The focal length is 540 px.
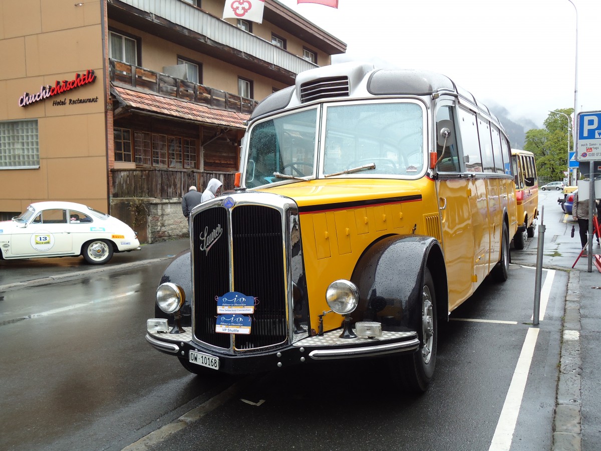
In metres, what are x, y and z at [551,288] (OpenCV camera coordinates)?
(4.03, 1.01, 8.59)

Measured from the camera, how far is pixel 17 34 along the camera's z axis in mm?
18031

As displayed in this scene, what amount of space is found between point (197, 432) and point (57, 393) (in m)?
1.63

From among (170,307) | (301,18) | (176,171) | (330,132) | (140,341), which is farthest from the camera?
(301,18)

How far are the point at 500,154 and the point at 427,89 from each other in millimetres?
4617

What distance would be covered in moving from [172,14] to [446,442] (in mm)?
18627

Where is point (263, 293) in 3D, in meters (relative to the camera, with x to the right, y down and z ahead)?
(-0.25, 0.47, 3.69)

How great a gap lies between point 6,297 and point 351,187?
7351 mm

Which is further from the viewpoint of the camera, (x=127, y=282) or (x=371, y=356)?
(x=127, y=282)

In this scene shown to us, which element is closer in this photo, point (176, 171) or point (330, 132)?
point (330, 132)

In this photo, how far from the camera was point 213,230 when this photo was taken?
3840 millimetres

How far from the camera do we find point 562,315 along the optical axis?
6746 mm

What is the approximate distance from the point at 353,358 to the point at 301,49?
2933 cm

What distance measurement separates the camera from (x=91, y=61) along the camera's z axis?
16719 millimetres

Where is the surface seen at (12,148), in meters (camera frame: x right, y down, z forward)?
(-10.06, -2.68, 18.69)

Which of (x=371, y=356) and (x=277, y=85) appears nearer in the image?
(x=371, y=356)

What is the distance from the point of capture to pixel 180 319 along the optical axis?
4141 mm

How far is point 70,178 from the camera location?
17.5 meters

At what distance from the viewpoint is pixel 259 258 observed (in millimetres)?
3689

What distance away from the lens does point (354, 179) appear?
4.79 m

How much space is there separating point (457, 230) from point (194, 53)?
745 inches

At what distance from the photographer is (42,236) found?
12.3 metres

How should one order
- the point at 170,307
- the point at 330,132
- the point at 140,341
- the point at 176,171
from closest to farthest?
the point at 170,307 < the point at 330,132 < the point at 140,341 < the point at 176,171
